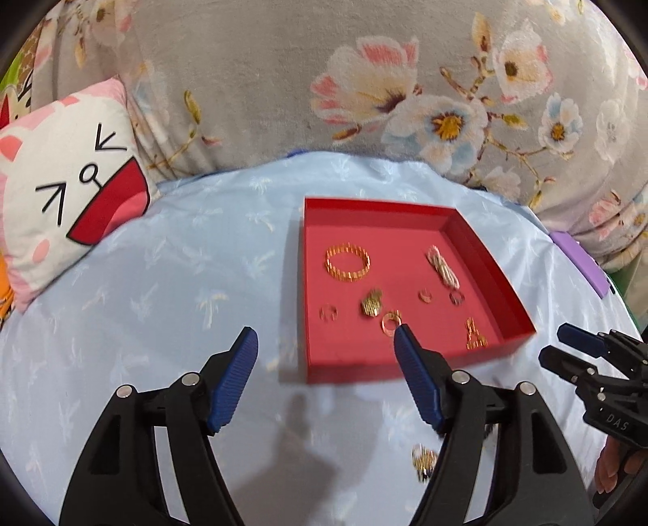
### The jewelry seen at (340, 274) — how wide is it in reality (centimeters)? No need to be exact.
It measures about 6 centimeters.

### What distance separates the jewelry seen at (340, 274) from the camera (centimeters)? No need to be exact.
It's roughly 29 centimeters from the lens.

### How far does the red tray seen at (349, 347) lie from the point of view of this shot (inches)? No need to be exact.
About 9 inches from the camera.

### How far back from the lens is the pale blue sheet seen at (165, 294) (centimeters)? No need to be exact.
25 centimeters from the camera.

